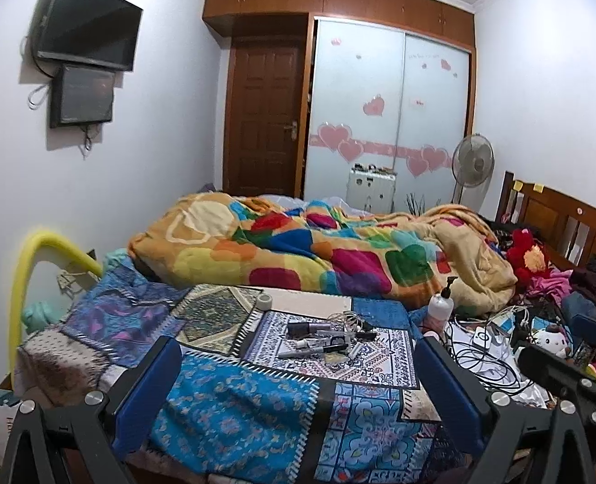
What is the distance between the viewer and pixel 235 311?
608mm

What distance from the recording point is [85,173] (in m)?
1.092

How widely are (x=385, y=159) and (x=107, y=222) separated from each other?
2.172m

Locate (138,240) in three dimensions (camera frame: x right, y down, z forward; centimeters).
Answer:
(-53.1, -1.3, 82.6)

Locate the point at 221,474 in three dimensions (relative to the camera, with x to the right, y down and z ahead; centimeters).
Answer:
(-12.3, 36.8, 31.7)

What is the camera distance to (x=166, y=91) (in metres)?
1.719

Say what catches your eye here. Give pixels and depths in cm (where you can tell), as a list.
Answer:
- yellow rail (22, 265)
- patterned patchwork cloth (232, 403): 39.2 cm
- colourful blanket (320, 248): 81.0 cm
- white pump bottle (441, 306): 64.6 cm
- fan (473, 157): 170.0 cm

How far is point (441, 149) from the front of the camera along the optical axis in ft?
7.253

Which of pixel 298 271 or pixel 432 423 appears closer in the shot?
pixel 432 423

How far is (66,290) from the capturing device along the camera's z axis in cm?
100.4

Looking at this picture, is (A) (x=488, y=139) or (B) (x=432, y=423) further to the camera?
(A) (x=488, y=139)

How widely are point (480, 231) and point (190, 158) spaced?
2354 mm

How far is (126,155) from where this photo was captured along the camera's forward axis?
1.429m

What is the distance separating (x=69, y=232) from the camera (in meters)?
1.025

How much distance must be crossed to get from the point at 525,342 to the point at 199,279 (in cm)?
95.7

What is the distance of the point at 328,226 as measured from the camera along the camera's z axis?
3.851 feet

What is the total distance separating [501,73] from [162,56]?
257.9cm

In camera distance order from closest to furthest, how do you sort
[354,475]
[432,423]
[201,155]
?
[354,475]
[432,423]
[201,155]
